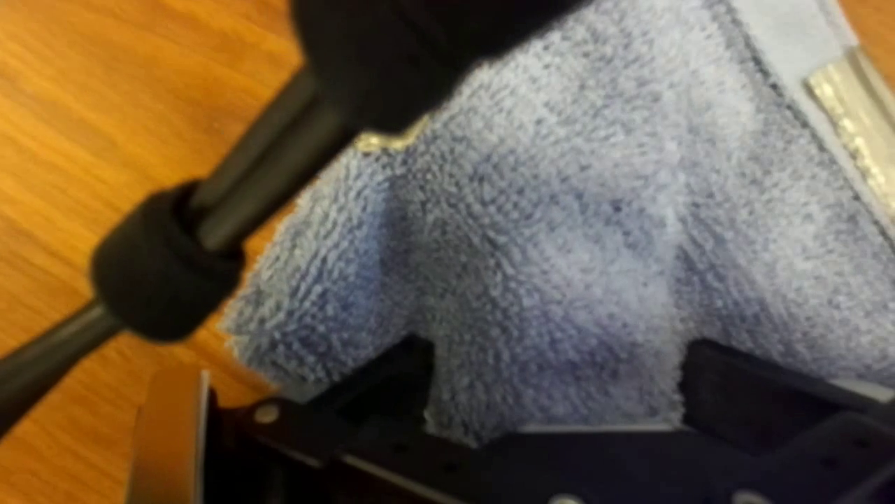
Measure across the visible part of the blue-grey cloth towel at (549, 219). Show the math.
Physical size ≈ 14.9 cm
Endpoints: (268, 249), (853, 188)
Apparent size = sqrt((853 - 268)^2 + (249 - 188)^2) = 588 px
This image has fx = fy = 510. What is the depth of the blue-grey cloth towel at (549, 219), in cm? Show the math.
Depth = focal length * physical size / apparent size = 510 * 14.9 / 588 = 12.9 cm
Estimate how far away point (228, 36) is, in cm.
13.7
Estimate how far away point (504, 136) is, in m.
0.131
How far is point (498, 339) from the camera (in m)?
0.131
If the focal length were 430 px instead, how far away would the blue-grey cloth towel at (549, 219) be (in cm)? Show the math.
Depth = focal length * physical size / apparent size = 430 * 14.9 / 588 = 10.9 cm
